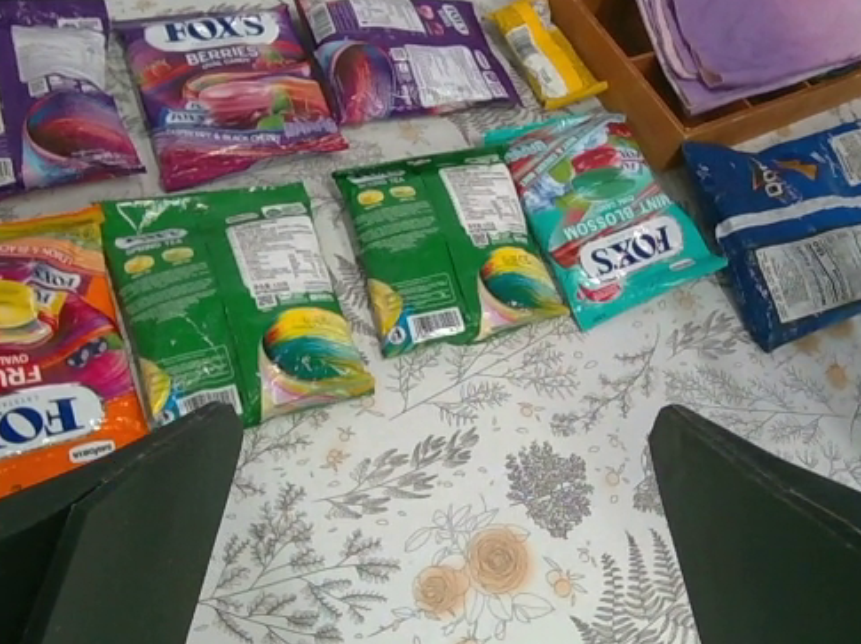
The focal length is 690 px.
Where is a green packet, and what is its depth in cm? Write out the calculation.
Location: (221, 275)
Edges: (129, 328), (327, 273)
Size in pixels = √((327 - 129)² + (328 - 273)²) = 205 px
Physical size ≈ 12.3 cm
Depth = focal length · physical size / size in pixels = 690 · 12.3 / 205 = 41.4 cm
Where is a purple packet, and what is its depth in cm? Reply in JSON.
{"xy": [398, 55], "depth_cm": 55.3}
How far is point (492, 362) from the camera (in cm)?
47.9
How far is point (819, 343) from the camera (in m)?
0.558
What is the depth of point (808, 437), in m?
0.514
